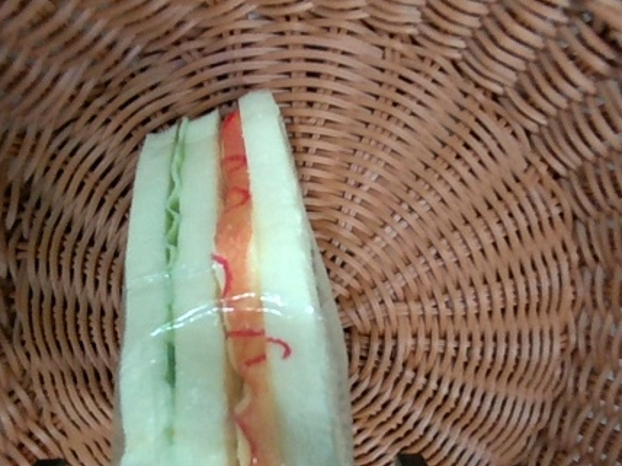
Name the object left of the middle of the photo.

It is a sandwich with layers of filling, which looks like a toy or a wrapped one.

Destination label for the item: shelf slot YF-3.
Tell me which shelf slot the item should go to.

The item should go to shelf slot YF-3.

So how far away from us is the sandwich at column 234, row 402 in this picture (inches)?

About 4.8 inches.

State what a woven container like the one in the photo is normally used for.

Holding or carrying things.

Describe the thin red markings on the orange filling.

They are thin, curved red squiggles.

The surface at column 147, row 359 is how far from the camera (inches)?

About 5.2 inches.

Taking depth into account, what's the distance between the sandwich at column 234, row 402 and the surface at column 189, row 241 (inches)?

About 1.7 inches.

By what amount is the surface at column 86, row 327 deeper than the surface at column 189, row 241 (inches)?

About 2.6 inches.

